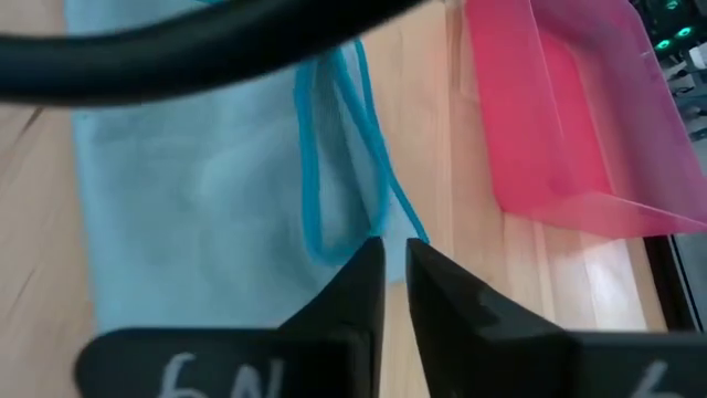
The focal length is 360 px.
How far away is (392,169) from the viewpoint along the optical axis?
24.5 cm

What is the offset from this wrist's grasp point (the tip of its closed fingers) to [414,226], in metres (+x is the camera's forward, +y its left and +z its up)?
(0.128, -0.030, 0.001)

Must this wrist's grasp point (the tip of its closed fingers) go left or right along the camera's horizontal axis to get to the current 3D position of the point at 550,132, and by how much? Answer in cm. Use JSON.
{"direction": "right", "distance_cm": 12.2}

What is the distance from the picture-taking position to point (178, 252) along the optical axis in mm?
167

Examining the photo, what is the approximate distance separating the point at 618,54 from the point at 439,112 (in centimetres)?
26.4

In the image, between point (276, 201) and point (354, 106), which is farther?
point (354, 106)

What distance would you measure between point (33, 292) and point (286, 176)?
0.119m

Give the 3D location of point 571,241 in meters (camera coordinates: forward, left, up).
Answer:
(0.308, -0.189, -0.036)

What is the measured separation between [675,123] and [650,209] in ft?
0.441

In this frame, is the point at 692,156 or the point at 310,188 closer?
the point at 310,188

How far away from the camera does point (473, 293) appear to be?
0.071 meters

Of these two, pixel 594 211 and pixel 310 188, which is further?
pixel 594 211

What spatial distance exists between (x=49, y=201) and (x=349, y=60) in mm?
197

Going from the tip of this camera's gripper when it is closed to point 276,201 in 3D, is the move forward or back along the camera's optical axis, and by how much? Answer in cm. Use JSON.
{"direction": "forward", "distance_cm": 8.6}

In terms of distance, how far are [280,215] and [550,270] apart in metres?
0.221

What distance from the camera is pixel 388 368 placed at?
0.195 metres

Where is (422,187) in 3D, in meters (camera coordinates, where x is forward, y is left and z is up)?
(0.252, -0.049, 0.009)

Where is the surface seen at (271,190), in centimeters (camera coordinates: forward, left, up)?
(19.6, 4.5, 0.5)

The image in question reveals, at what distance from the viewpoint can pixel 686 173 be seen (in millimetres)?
312

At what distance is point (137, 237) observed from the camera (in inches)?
6.38

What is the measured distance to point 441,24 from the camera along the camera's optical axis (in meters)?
0.332

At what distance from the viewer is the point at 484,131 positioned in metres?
0.304

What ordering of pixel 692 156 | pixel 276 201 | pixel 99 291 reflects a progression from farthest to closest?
1. pixel 692 156
2. pixel 276 201
3. pixel 99 291

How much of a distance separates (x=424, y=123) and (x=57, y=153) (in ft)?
0.736

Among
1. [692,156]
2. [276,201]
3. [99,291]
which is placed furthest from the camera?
[692,156]

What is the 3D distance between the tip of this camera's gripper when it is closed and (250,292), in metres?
0.092

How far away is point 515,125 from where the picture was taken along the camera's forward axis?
0.270 metres
